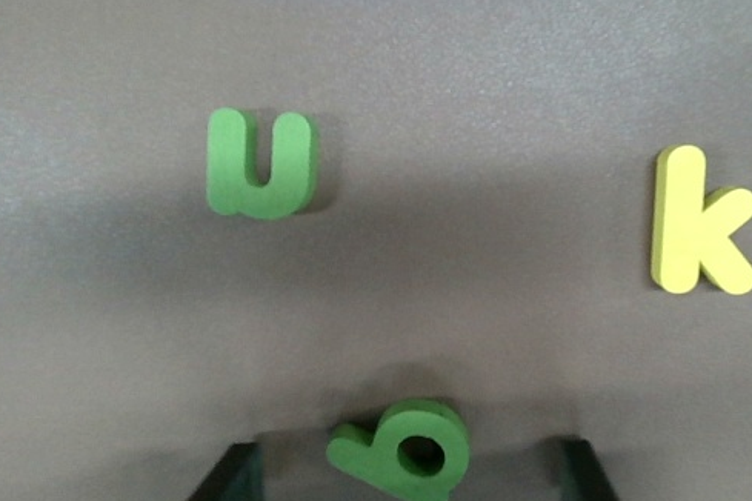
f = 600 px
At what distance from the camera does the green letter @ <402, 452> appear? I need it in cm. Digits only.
14.6
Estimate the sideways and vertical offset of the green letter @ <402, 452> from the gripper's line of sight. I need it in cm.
0.1 left, then 1.0 up
